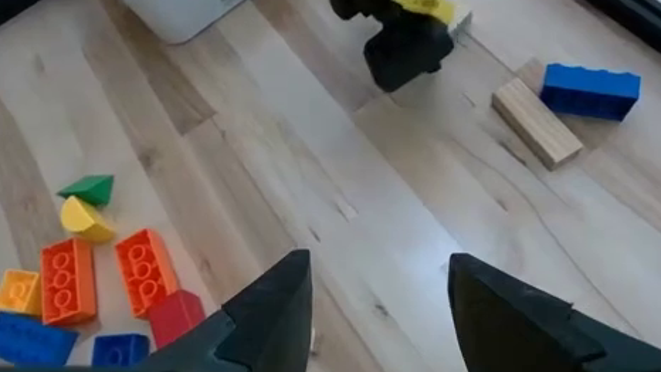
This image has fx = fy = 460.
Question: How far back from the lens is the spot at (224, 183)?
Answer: approximately 0.396 meters

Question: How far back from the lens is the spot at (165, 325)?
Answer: approximately 0.324 meters

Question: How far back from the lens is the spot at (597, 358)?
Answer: approximately 0.058 meters

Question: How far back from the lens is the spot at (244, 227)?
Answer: approximately 0.375 meters

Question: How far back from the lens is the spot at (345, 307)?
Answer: approximately 0.334 meters

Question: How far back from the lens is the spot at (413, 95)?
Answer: approximately 0.392 meters

